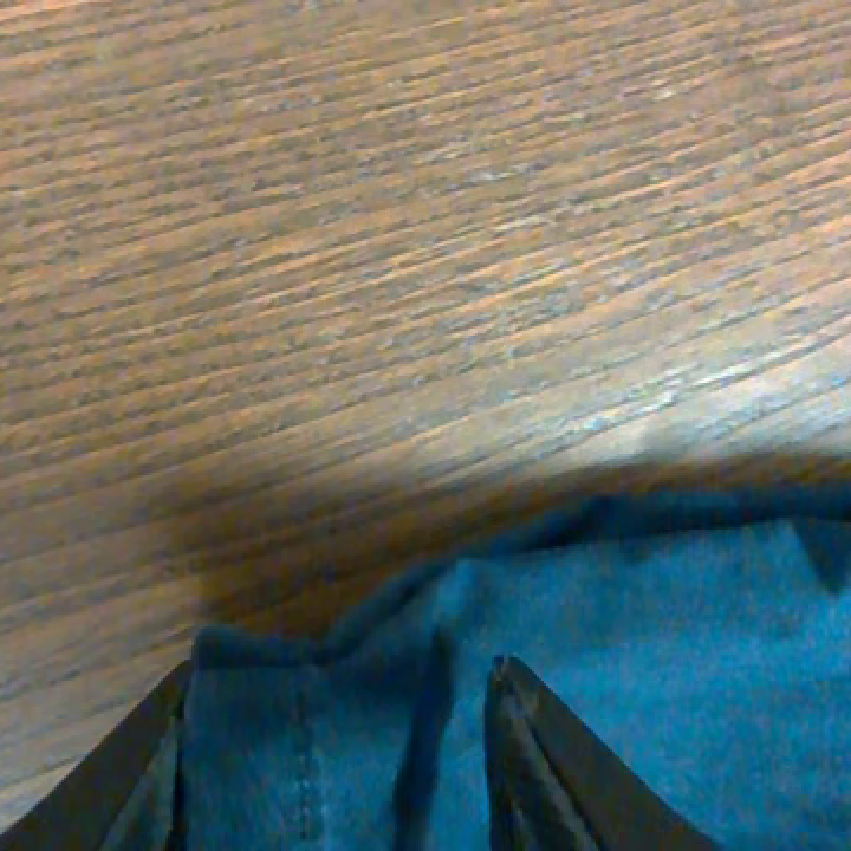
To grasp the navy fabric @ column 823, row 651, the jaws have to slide right.
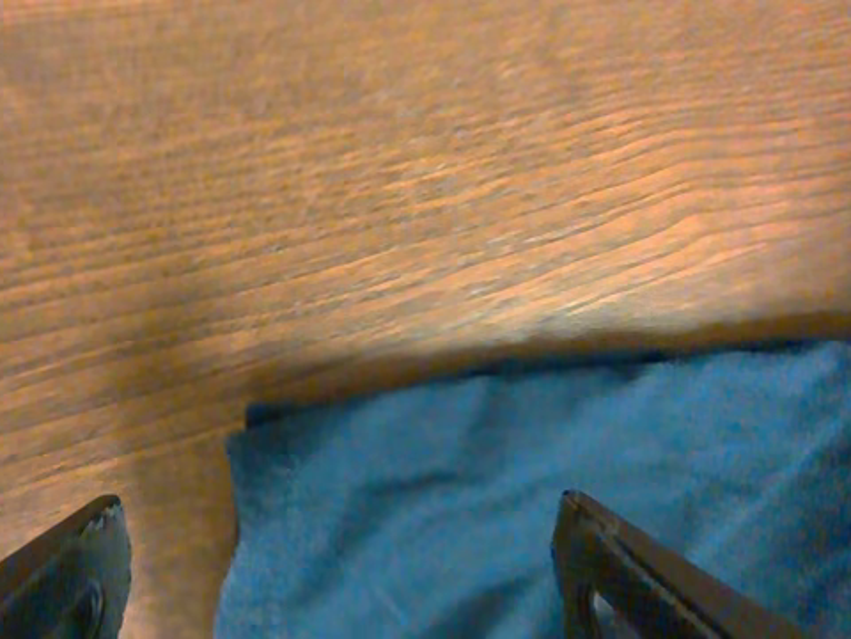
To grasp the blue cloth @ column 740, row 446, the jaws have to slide right.
